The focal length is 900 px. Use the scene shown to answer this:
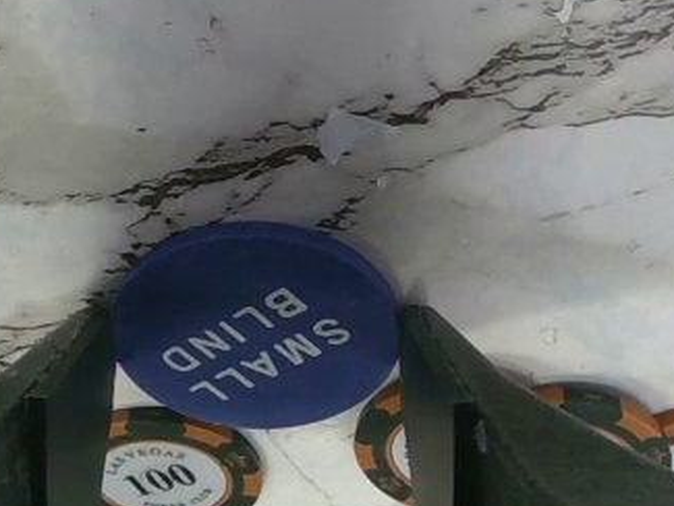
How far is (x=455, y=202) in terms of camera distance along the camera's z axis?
0.439 feet

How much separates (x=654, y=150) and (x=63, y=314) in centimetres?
9.6

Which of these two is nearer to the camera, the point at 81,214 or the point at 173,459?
the point at 81,214

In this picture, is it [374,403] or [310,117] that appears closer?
[310,117]

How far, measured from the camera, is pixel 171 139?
12.5 centimetres

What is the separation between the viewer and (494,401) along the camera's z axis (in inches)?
3.95

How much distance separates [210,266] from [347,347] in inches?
1.09

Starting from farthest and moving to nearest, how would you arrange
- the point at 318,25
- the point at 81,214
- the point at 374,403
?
the point at 374,403 → the point at 81,214 → the point at 318,25

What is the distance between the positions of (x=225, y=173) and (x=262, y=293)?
2.2 centimetres

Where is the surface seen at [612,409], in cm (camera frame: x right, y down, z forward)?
(4.8, 2.7, 16.2)

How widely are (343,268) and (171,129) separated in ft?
0.112

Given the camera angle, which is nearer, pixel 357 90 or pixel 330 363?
pixel 357 90

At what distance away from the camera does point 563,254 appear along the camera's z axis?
14.2 cm

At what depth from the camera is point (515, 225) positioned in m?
0.137

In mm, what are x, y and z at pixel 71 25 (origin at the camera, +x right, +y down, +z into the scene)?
(-34, -29, 112)

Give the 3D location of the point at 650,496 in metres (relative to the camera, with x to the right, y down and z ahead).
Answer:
(0.024, 0.019, 0.072)

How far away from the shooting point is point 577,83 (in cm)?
12.0

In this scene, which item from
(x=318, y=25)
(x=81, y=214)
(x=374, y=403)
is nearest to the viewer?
(x=318, y=25)

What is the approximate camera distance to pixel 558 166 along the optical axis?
0.130 m

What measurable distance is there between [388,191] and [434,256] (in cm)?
1.5

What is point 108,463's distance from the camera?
0.570ft

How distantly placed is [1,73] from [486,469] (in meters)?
0.079

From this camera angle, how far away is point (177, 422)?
0.166 meters
